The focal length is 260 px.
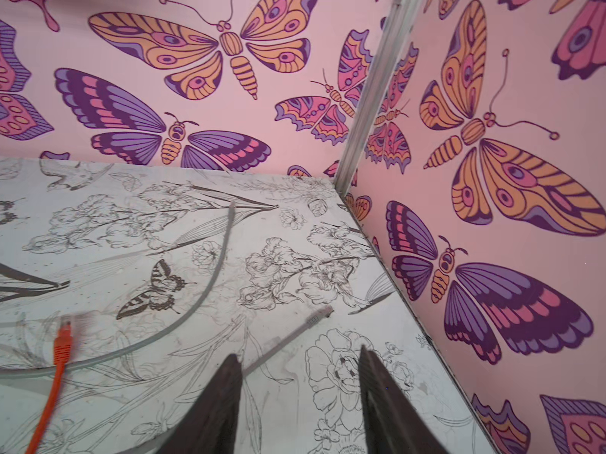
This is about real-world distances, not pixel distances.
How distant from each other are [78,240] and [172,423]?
0.27 m

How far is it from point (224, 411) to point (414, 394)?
0.32 metres

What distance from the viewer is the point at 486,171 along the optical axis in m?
0.34

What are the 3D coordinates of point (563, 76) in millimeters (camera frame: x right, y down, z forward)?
(273, -149, 269)

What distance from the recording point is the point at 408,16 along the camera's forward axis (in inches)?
18.21

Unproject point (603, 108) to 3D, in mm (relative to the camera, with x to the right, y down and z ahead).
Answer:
(283, -104, 242)

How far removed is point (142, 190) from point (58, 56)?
22.2 centimetres

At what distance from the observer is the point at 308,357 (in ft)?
1.04

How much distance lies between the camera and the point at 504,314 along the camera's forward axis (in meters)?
0.33

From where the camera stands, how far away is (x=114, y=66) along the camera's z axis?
420 millimetres

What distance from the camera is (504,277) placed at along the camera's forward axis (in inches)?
12.87

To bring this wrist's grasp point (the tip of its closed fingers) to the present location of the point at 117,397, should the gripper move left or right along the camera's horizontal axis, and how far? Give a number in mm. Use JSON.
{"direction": "left", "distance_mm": 175}

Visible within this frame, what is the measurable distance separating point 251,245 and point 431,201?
1.013 ft

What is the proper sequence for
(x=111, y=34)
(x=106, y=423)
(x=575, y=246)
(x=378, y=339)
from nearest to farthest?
1. (x=106, y=423)
2. (x=575, y=246)
3. (x=378, y=339)
4. (x=111, y=34)

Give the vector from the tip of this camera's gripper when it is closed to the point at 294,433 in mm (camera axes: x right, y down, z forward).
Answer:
(-6, 144, 163)

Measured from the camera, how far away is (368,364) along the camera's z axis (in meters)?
0.09

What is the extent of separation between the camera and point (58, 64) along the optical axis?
1.311 feet

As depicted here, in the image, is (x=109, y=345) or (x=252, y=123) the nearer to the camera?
(x=109, y=345)

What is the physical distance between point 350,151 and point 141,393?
0.56m

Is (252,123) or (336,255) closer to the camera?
(336,255)

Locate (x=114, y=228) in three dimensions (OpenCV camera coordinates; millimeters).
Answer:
(-286, 2, 385)

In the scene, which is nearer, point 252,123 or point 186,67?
point 186,67

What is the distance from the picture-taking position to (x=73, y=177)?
44.1 cm

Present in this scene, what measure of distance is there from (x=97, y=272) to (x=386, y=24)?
0.62 meters

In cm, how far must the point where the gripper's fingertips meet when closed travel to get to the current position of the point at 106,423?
24.8

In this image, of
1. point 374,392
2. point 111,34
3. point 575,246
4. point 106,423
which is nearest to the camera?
point 374,392

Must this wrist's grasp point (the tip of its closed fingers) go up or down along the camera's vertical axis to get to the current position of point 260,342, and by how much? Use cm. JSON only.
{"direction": "down", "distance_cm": 8.3}
